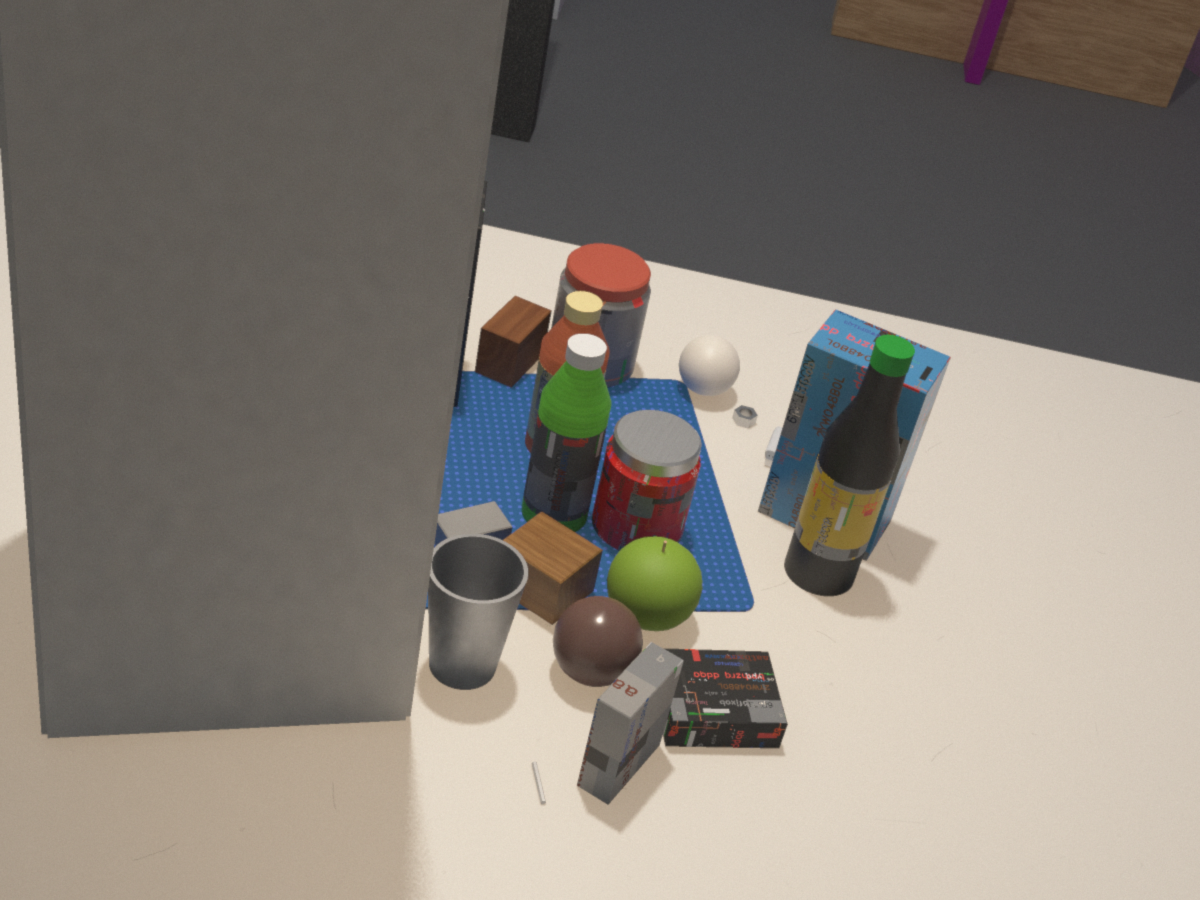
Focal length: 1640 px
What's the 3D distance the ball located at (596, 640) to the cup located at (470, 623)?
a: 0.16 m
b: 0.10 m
b: 0.10 m
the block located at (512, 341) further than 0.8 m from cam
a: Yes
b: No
a: Yes
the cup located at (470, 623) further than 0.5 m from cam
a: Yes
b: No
a: Yes
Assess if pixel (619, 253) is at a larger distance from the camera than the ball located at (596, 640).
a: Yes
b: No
a: Yes
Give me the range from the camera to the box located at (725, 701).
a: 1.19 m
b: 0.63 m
a: 1.19 m
